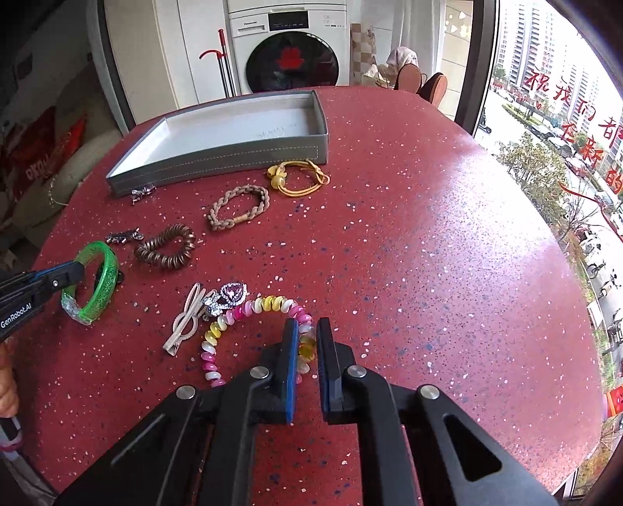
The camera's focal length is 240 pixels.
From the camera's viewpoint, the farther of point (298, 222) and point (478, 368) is point (298, 222).
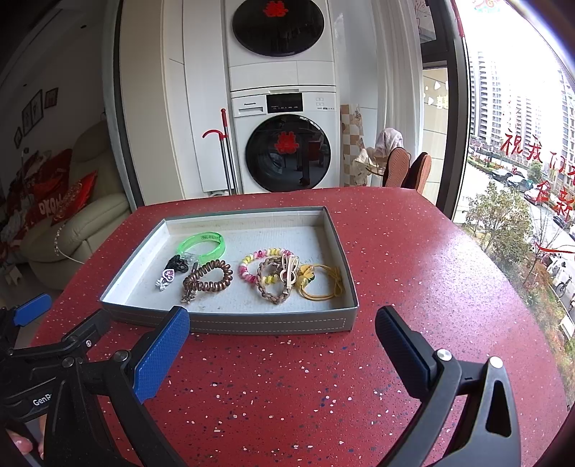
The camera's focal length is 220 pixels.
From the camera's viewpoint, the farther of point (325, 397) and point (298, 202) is point (298, 202).
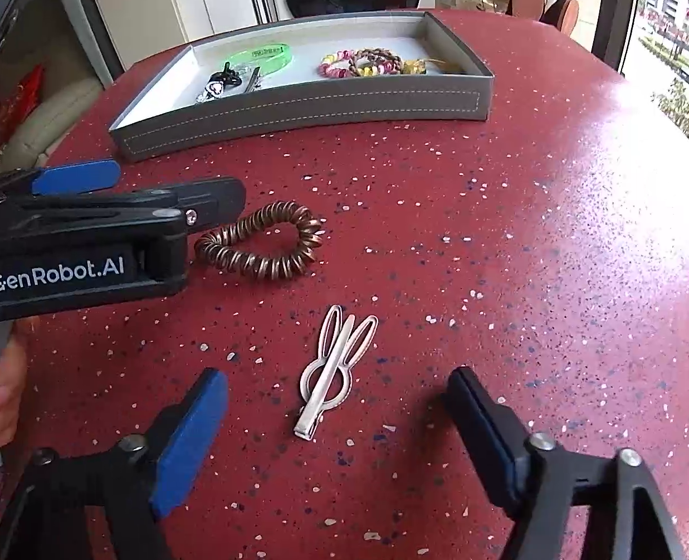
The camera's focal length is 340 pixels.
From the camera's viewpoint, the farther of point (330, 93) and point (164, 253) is point (330, 93).
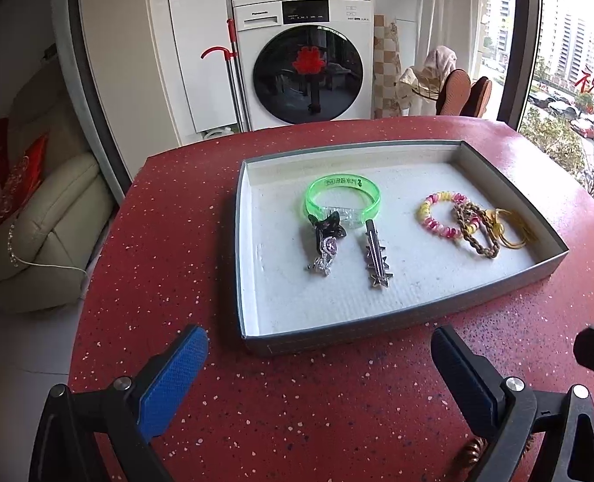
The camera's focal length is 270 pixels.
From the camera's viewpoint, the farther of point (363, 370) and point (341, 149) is point (341, 149).
